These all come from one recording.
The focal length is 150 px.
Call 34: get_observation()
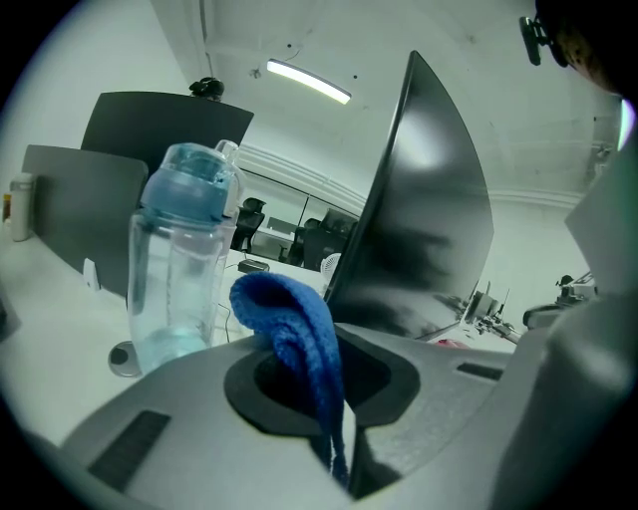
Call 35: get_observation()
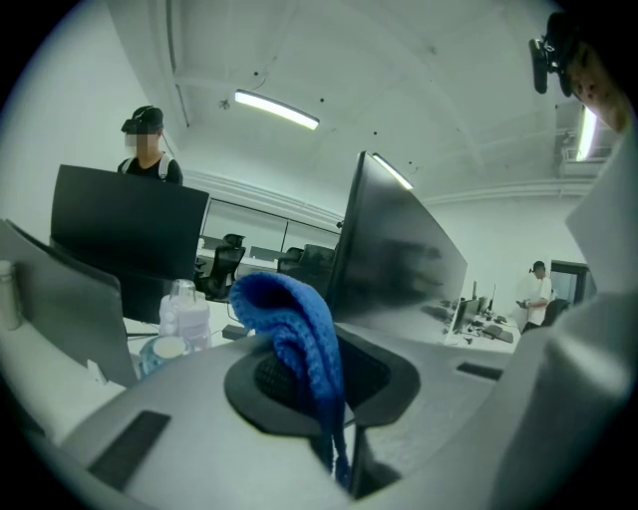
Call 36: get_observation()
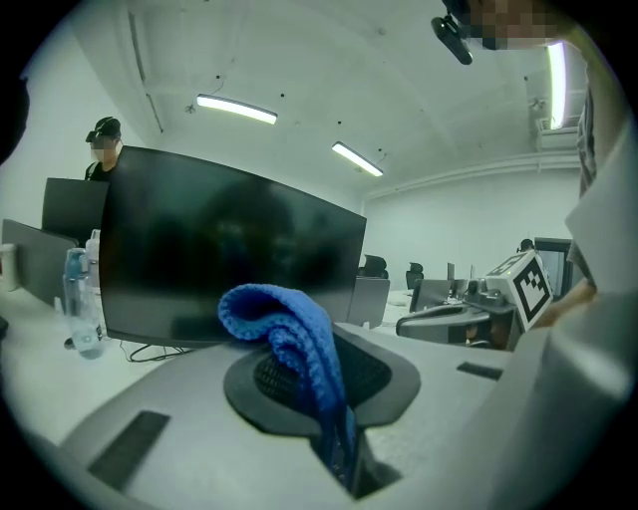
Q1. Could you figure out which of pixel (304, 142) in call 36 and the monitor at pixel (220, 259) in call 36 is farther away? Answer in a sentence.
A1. Between pixel (304, 142) in call 36 and the monitor at pixel (220, 259) in call 36, the more distant from the lens is pixel (304, 142) in call 36.

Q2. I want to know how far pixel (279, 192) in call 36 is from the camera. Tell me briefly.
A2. Pixel (279, 192) in call 36 is at a depth of 0.29 m.

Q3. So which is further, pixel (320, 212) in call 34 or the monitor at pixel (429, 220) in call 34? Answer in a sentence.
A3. From the camera's viewpoint, the farther of pixel (320, 212) in call 34 and the monitor at pixel (429, 220) in call 34 is pixel (320, 212) in call 34.

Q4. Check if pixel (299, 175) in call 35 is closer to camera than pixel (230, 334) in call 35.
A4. No.

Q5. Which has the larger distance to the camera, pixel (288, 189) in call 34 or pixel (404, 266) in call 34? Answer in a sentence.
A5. Of pixel (288, 189) in call 34 and pixel (404, 266) in call 34, the more distant from the viewpoint is pixel (288, 189) in call 34.

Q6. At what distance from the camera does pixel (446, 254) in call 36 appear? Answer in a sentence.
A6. From where the picture was taken, pixel (446, 254) in call 36 is about 2.30 m away.

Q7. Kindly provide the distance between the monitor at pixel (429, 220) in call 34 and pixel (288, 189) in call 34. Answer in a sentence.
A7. The estimated distance from pixel (288, 189) in call 34 to the monitor at pixel (429, 220) in call 34 is 3.44 m.

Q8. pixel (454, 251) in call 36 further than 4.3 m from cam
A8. No.

